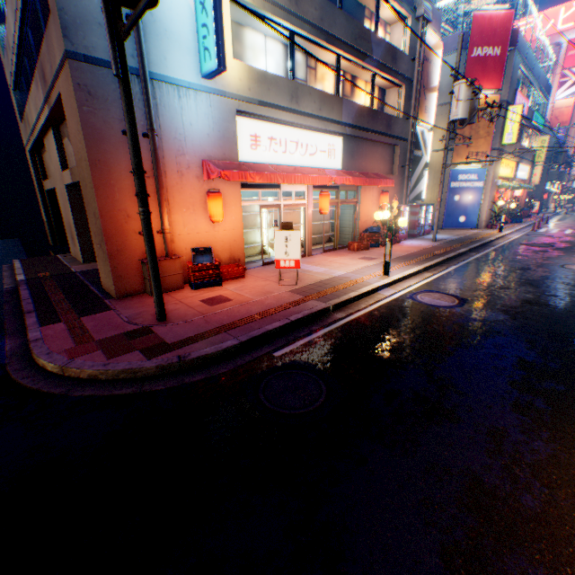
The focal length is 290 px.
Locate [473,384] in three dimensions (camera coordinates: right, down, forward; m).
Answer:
(2.94, 1.52, 4.53)

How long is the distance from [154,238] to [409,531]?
6.12m

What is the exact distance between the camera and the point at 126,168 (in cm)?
755

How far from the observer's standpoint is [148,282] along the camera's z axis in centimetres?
821

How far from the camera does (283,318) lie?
658 cm

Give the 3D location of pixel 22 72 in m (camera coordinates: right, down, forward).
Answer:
(-12.30, -9.97, 13.32)

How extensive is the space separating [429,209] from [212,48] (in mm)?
16676

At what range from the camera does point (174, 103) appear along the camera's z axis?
8.03 metres

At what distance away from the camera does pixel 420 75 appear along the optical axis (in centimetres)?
1598

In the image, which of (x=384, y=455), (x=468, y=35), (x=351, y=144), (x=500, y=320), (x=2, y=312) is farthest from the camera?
(x=468, y=35)

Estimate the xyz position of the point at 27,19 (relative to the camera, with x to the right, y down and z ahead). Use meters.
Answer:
(-8.44, -8.70, 9.33)

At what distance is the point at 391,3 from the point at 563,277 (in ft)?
47.4

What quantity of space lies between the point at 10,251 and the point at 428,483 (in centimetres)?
2394

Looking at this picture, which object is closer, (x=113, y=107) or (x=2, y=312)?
(x=113, y=107)

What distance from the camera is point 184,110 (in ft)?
27.1

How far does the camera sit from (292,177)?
33.8ft

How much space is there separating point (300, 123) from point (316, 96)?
4.73 feet

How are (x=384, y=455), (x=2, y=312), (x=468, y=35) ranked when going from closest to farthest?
(x=384, y=455) → (x=2, y=312) → (x=468, y=35)

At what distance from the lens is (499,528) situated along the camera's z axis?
8.43ft

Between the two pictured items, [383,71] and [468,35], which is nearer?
[383,71]

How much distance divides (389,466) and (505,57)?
88.2 feet

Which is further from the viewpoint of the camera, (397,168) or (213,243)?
(397,168)

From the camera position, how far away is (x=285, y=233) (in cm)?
879
